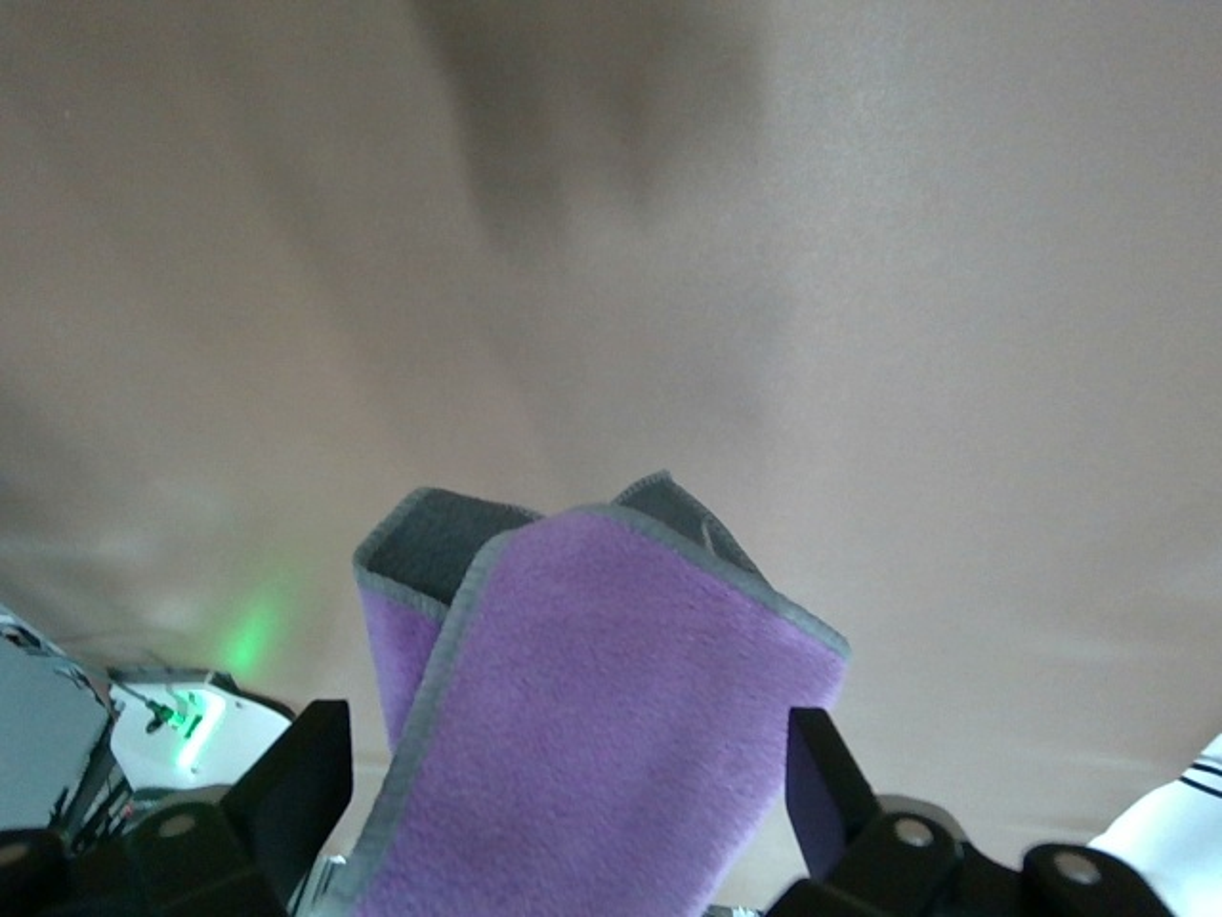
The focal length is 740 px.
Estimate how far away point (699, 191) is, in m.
0.334
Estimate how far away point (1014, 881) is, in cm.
10.1
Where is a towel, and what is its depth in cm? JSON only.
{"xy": [587, 765], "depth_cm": 17.9}
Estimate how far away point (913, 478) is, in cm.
45.0
